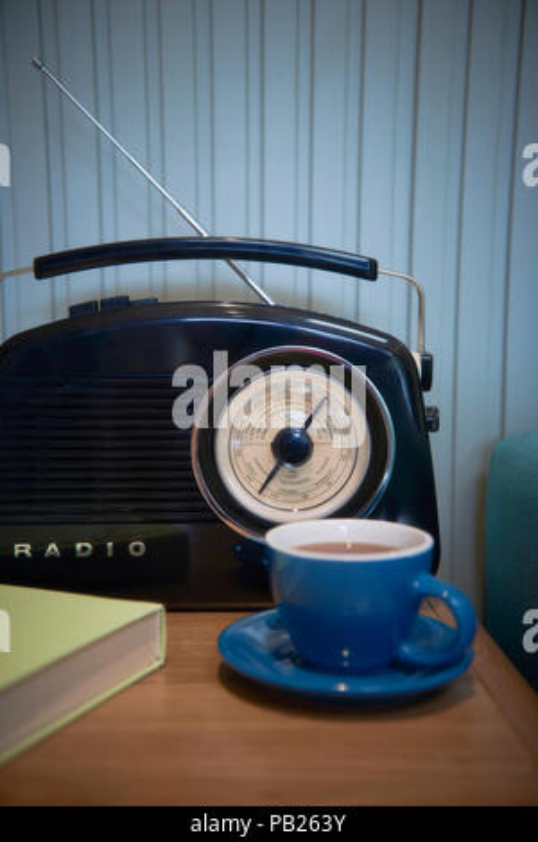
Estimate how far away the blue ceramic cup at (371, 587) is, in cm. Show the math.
Edges: (274, 601), (470, 601)
Actual size: about 12.6 cm
Apparent size = 470 - 274 = 196 px
Focal length: about 690 px
Distance = focal length * actual size / apparent size = 690 * 12.6 / 196 = 44.4 cm
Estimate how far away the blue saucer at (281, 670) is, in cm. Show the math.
Edges: (218, 652), (471, 662)
Actual size: about 16.4 cm
Apparent size = sqrt((471 - 218)^2 + (662 - 652)^2) = 253 px
Distance = focal length * actual size / apparent size = 690 * 16.4 / 253 = 44.7 cm
